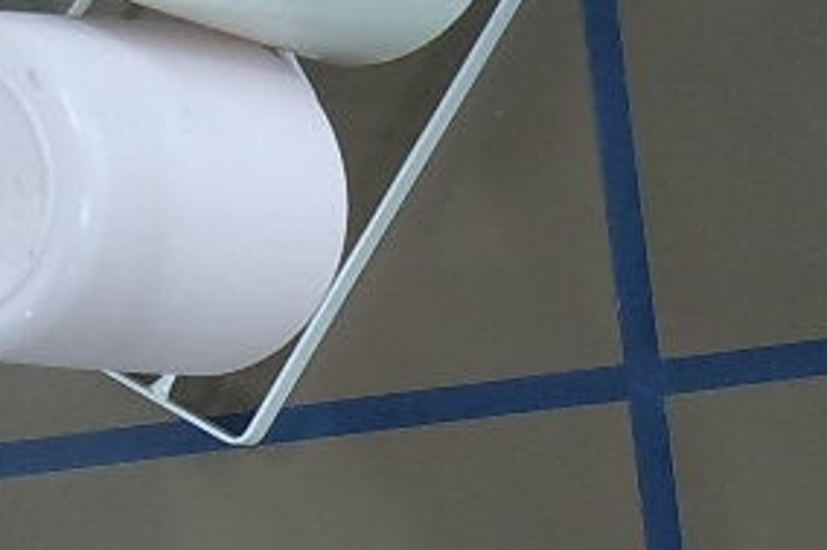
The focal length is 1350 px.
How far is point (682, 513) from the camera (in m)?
0.373
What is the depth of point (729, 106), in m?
0.376
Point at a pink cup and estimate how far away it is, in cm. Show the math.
Position in the image: (53, 190)
Edge pixels: (70, 365), (90, 22)
Apparent size = √((90 − 70)² + (365 − 22)²) = 344 px
Actual size ≈ 6.0 cm
Distance from the camera = focal length × actual size / apparent size = 1350 × 6.0 / 344 = 23.5 cm
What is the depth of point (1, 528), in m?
0.388
